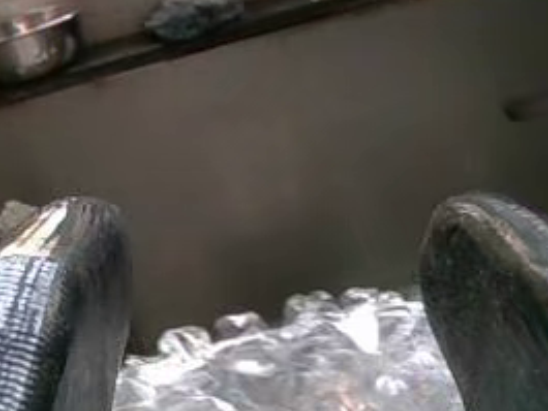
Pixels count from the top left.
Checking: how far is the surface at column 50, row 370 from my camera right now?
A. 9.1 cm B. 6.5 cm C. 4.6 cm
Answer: B
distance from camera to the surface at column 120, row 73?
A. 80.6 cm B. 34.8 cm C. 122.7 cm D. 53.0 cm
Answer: D
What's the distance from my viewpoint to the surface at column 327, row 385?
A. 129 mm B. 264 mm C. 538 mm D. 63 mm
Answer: A
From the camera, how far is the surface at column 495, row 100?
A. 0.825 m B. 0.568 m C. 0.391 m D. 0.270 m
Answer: B
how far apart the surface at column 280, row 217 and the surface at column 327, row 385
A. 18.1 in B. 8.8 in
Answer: A
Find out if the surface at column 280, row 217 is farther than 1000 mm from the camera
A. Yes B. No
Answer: B
